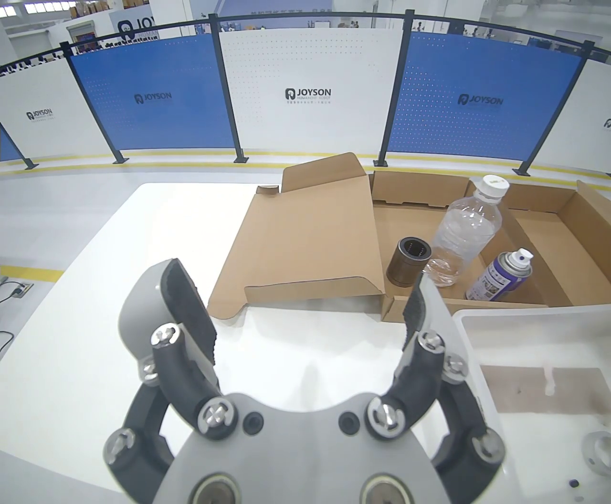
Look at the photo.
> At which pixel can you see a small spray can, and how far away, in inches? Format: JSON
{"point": [501, 278], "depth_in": 11}
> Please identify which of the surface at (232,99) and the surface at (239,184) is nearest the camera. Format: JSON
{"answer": "surface at (239,184)"}
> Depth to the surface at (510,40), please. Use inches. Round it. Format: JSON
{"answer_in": 60}
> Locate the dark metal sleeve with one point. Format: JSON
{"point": [407, 262]}
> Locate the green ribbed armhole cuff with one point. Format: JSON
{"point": null}
